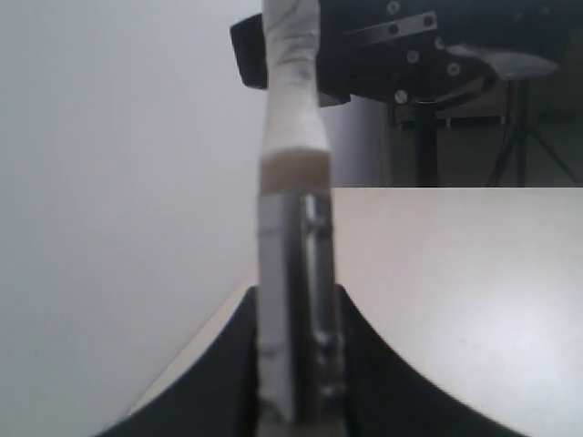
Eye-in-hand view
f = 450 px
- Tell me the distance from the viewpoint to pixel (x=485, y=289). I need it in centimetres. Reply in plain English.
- Relative to the camera, pixel (x=485, y=289) sits at a depth of 60.2 cm.
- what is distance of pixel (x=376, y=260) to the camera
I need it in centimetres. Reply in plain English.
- From the look of it, pixel (x=376, y=260) is 71.7 cm from the camera.
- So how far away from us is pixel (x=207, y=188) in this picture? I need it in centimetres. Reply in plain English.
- Pixel (x=207, y=188) is at a depth of 62.5 cm.
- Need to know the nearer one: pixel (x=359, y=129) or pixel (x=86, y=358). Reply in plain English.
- In the comparison between pixel (x=359, y=129) and pixel (x=86, y=358), the closer to the camera is pixel (x=86, y=358).
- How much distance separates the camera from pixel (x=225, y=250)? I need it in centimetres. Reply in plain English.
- From the look of it, pixel (x=225, y=250) is 67.2 cm from the camera.
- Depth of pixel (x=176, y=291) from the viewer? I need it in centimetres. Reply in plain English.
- The picture puts pixel (x=176, y=291) at a depth of 57.1 cm.
